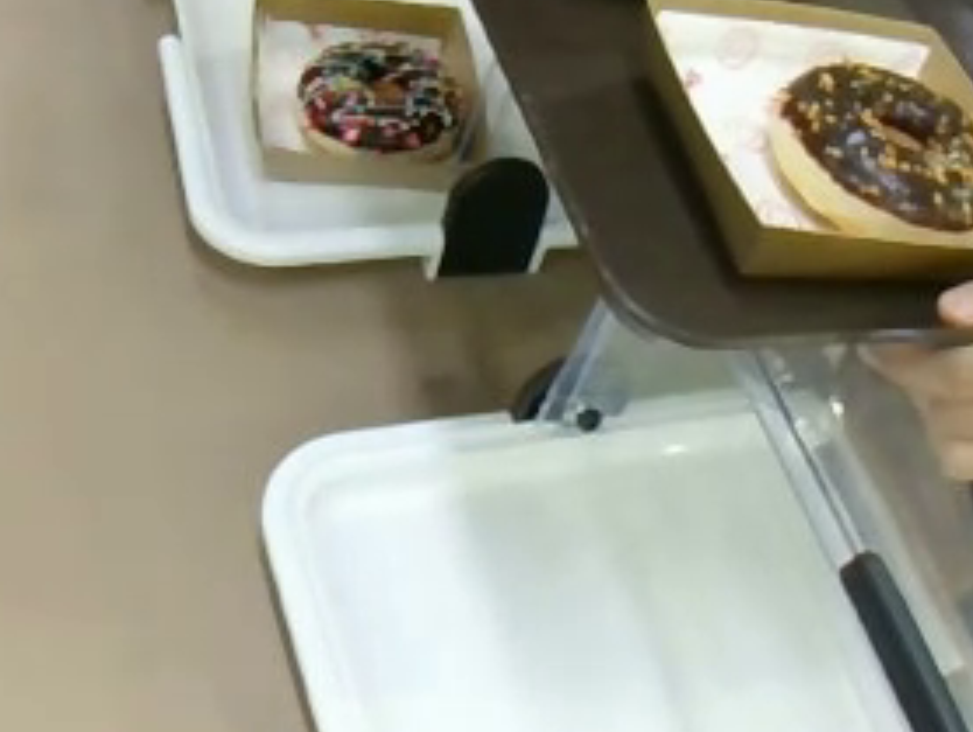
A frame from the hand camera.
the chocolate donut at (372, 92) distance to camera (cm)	68.1
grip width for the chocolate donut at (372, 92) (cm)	9.3
